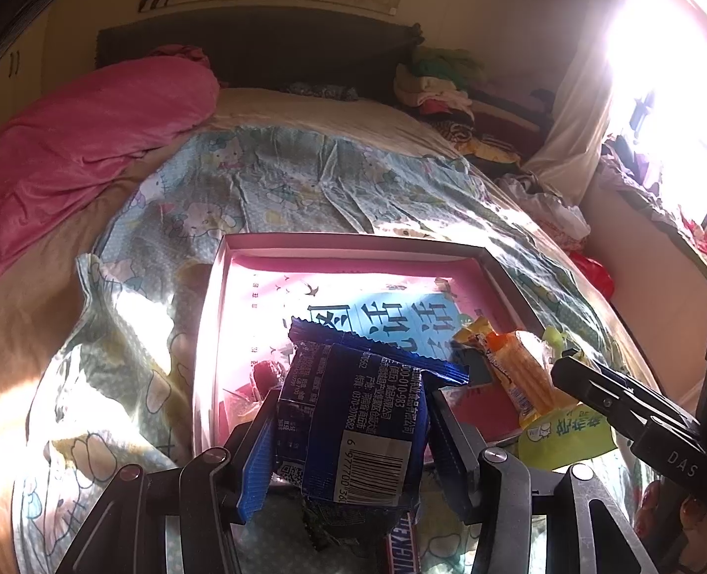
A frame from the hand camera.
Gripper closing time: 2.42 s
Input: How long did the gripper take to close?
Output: 2.42 s
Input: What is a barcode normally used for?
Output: Identifying products when scanned
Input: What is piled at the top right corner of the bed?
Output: It is a stack of folded clothes or fabrics.
Input: So how far away from us is the spot at pixel (394, 310) in this picture?
Output: It's 281 mm away.
Input: How far away does the bed at pixel (132, 256) sit from the point where this was shot?
Output: It's roughly 271 mm from the lens.
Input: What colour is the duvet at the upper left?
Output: The duvet is pink.
Input: Is the pink box at pixel (496, 280) more remote from the camera than the spot at (356, 225)?
Output: No
